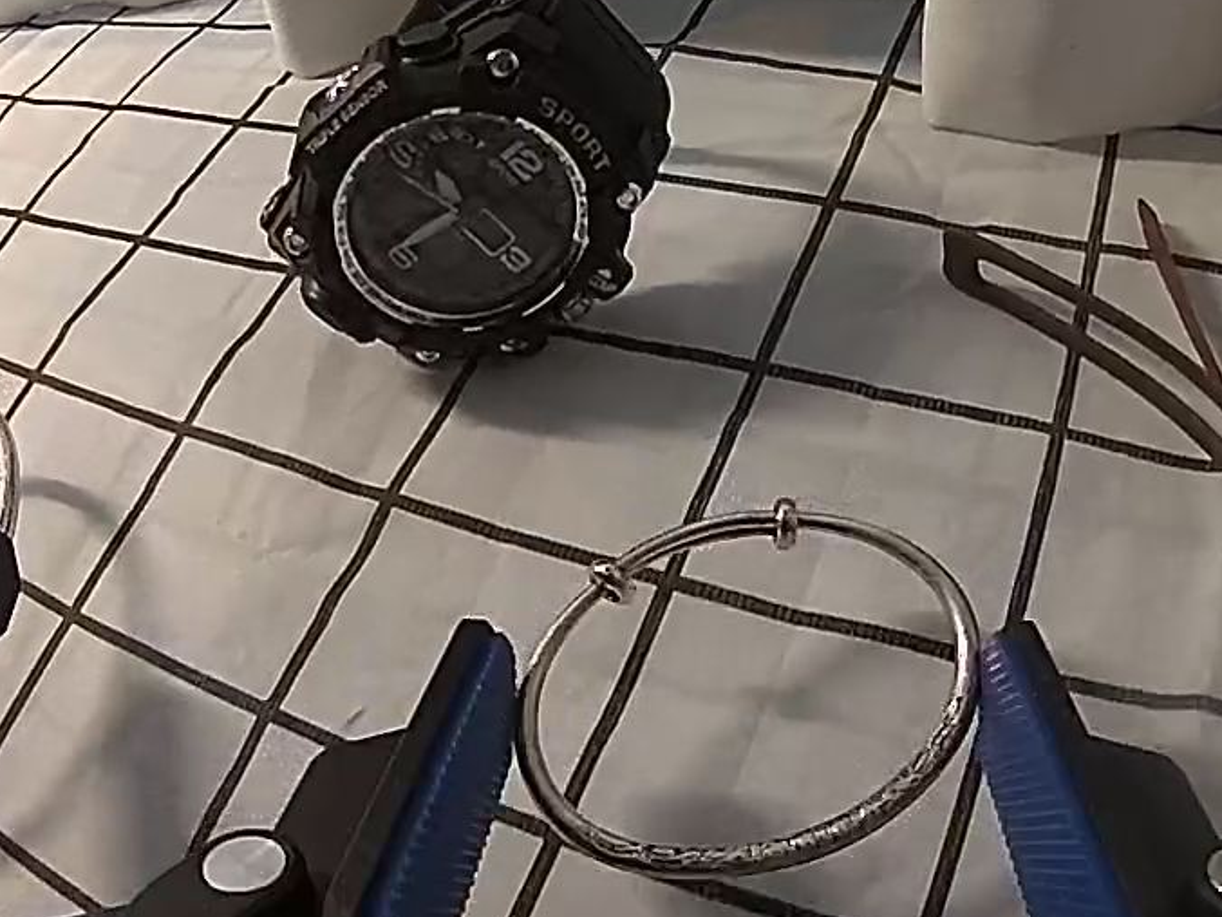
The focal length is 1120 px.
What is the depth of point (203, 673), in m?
0.151
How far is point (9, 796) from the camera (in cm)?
13.9
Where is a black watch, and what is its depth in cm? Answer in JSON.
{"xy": [461, 198], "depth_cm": 16.1}
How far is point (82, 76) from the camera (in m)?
0.264
